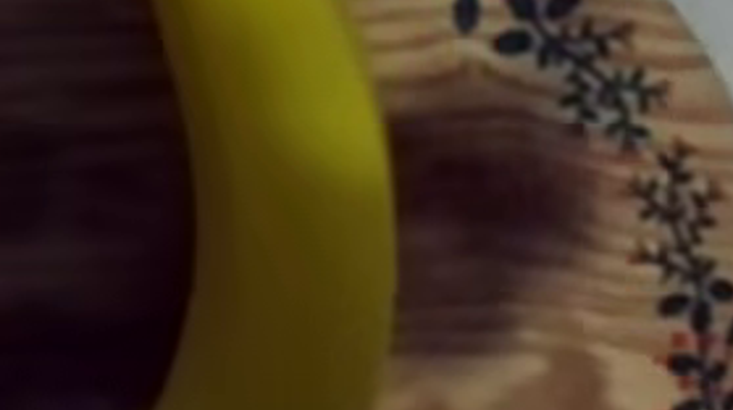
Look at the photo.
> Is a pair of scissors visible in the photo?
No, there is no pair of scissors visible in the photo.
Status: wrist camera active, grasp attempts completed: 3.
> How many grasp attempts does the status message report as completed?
3 grasp attempts
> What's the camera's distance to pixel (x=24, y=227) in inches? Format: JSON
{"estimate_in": 6.4}
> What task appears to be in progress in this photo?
The camera is close to a yellow object, possibly in order to pick it up or put it down, although the exact task is unclear.
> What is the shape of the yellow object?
The yellow object is elongated and gently curved.
